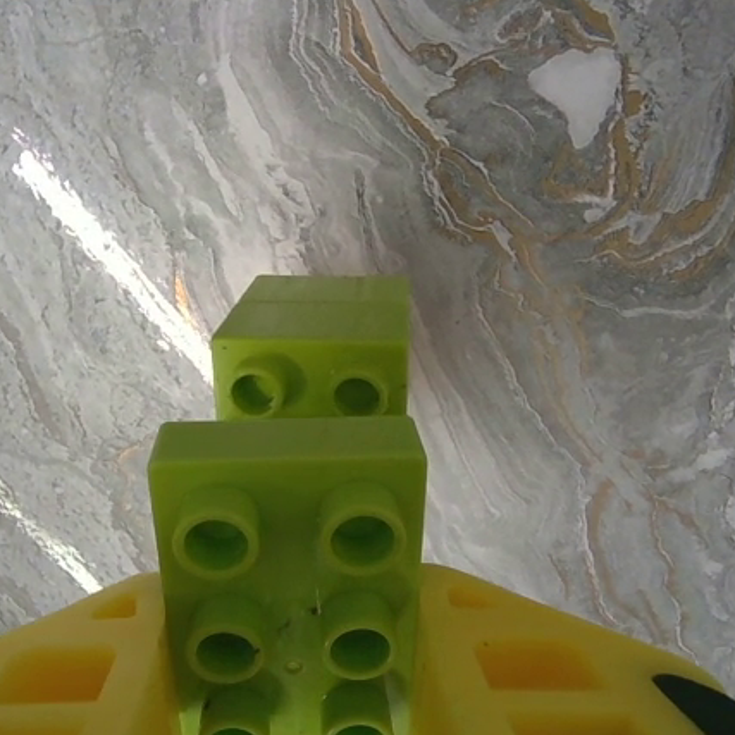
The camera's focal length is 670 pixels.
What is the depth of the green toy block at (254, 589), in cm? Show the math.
Physical size ≈ 3.0 cm
Opposite edges: (164, 589), (417, 589)
Apparent size = 417 - 164 = 253 px
Depth = focal length · physical size / apparent size = 670 · 3.0 / 253 = 7.9 cm
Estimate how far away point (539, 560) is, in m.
0.20
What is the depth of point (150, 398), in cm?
20.3
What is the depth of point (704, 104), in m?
0.15
